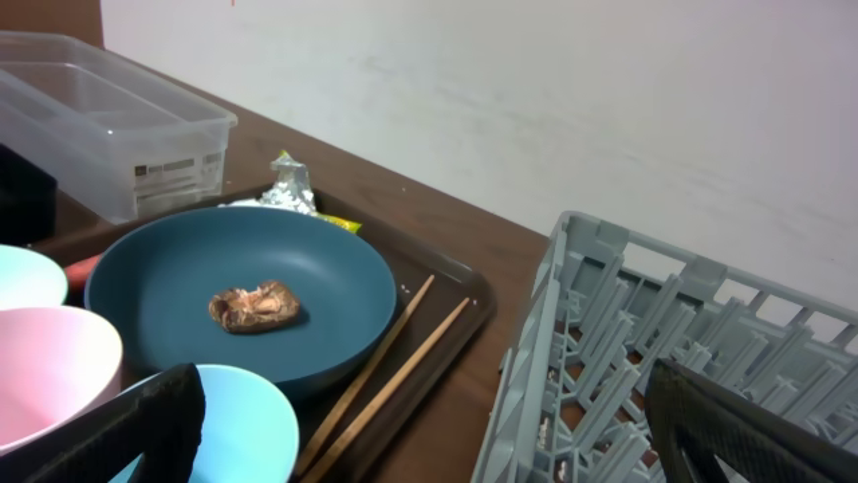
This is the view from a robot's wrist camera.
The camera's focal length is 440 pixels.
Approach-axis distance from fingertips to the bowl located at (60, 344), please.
Approx. 0.086 m.
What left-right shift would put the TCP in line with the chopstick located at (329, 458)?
From here, 0.056 m left.
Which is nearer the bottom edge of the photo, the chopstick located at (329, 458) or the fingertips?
The chopstick located at (329, 458) is nearer the bottom of the photo than the fingertips.
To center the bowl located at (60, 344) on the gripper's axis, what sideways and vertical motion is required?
Move 0.167 m left and 0.054 m down.
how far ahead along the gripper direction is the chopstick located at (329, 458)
0.104 m ahead.
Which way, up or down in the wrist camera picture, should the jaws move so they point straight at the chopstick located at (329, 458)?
Down in the wrist-cam view.
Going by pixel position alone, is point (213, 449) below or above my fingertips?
Point (213, 449) appears below the fingertips in the 2D image.
